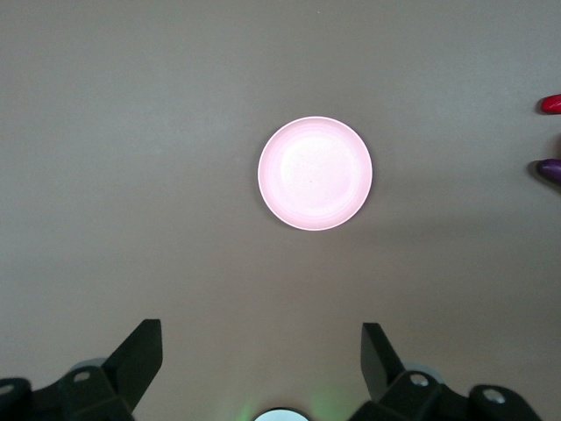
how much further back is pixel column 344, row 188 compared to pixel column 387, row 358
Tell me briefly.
The gap is 488 mm.
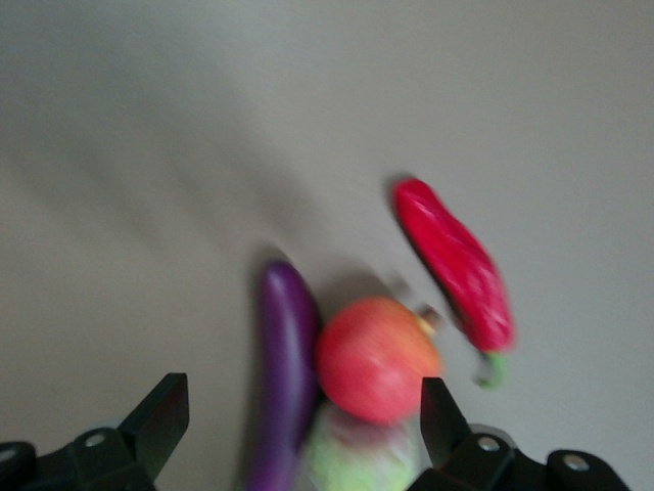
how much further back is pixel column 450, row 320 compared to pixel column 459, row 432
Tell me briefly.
The gap is 181 mm.
